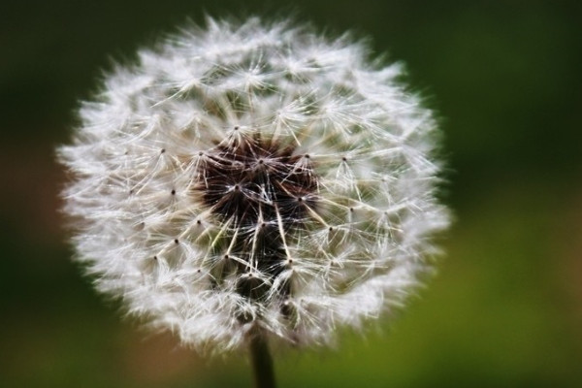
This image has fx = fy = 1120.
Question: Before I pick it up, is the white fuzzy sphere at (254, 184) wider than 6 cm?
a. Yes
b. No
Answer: b

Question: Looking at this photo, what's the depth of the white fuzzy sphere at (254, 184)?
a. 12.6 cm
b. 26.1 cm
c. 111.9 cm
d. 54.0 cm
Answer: a

